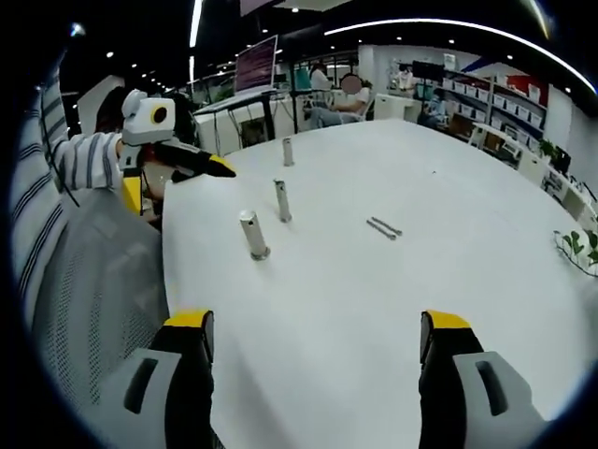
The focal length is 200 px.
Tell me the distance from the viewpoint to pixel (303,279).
21.7 centimeters.
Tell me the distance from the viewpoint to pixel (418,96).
270.7 centimeters.
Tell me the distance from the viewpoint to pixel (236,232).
28.2 centimeters.
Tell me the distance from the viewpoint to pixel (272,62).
53.0 centimeters.
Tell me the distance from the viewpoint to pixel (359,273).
21.7 centimeters.
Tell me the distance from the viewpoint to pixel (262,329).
17.2 centimeters.
